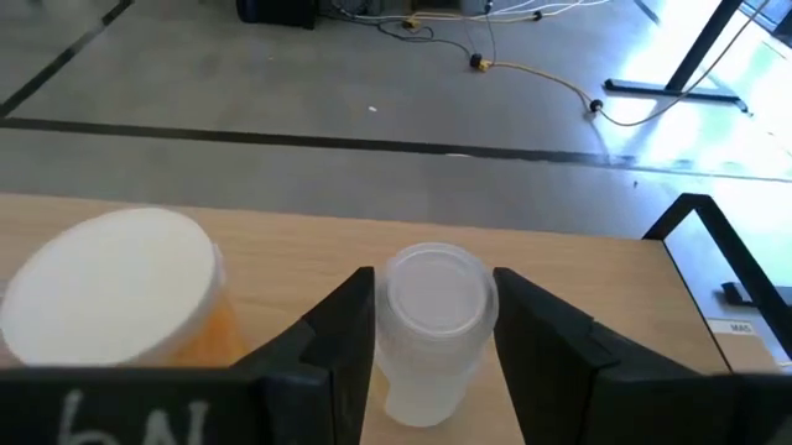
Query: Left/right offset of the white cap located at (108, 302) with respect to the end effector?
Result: Estimate: 7.6 cm left.
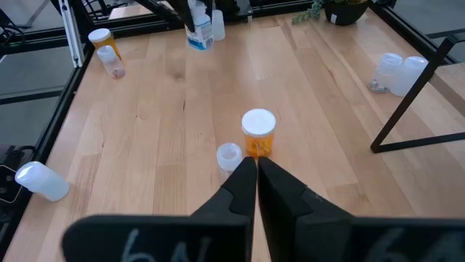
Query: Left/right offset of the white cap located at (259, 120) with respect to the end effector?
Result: Estimate: 2.6 cm right.
